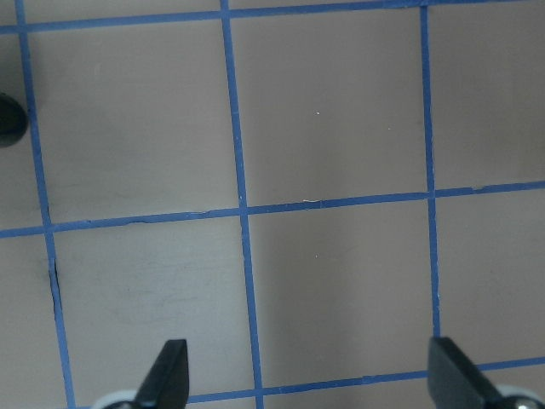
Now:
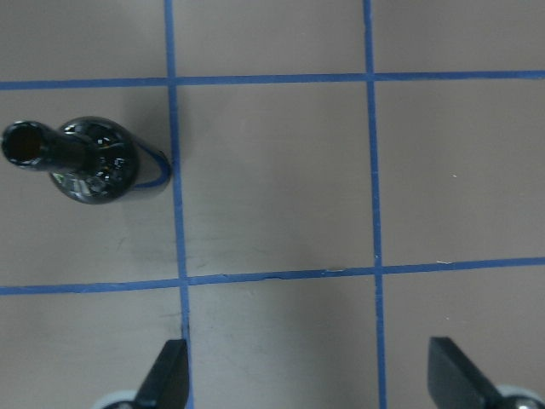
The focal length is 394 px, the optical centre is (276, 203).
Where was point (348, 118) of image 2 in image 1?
[204, 58]
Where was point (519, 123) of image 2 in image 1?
[383, 56]
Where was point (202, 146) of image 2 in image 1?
[56, 93]
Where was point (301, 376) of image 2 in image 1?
[172, 317]
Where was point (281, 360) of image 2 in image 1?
[150, 302]
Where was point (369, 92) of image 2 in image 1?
[224, 30]
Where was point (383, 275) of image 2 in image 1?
[248, 216]
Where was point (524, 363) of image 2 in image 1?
[398, 300]
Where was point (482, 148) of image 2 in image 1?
[345, 84]
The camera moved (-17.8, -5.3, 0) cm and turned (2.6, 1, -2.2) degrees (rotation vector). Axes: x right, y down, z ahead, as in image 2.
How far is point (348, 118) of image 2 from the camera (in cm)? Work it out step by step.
Match in image 1: (204, 58)
Lens distortion: small
With the camera's turn undone = (204, 58) rotated by (-2.6, -1, 2.2) degrees = (203, 75)
Shift in x = 203 − 348 = -145 px
Pixels from centre = 203 − 276 = -73 px
Depth = (focal length × move right − pixels from centre × move ahead) ÷ shift = (394 × (-17.8) − (-73) × 0) ÷ (-145) = (-7013.2 − 0) ÷ (-145) = -7013.2 ÷ (-145) = 48.4 cm
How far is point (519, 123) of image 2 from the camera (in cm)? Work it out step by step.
Match in image 1: (383, 56)
Lens distortion: small
With the camera's turn undone = (383, 56) rotated by (-2.6, -1, 2.2) degrees = (379, 81)
Shift in x = 379 − 519 = -140 px
Pixels from centre = 379 − 276 = 103 px
Depth = (focal length × move right − pixels from centre × move ahead) ÷ shift = (394 × (-17.8) − 103 × 0) ÷ (-140) = (-7013.2 − 0) ÷ (-140) = -7013.2 ÷ (-140) = 50.1 cm
